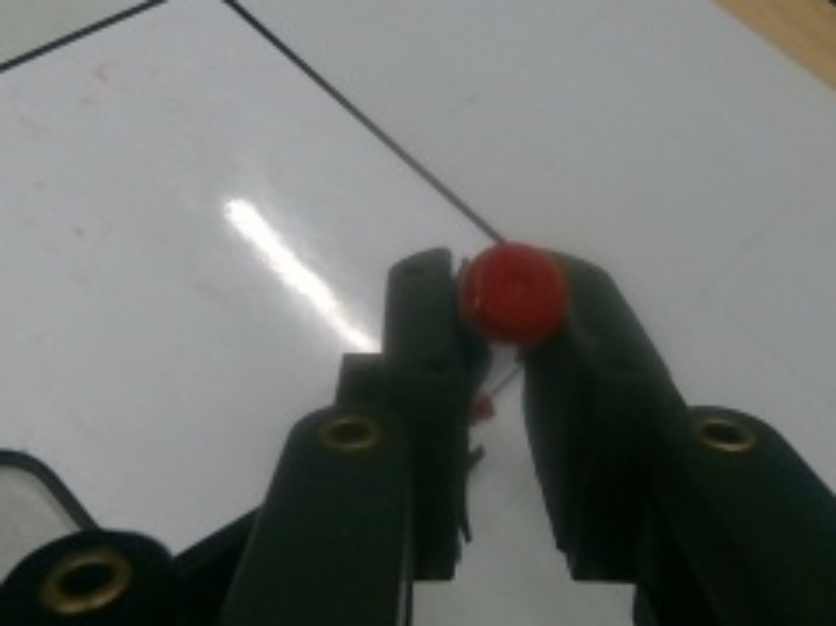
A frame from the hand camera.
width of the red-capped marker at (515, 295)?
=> 0.012 m
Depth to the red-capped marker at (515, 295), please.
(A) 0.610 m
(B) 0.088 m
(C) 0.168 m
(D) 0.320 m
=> B
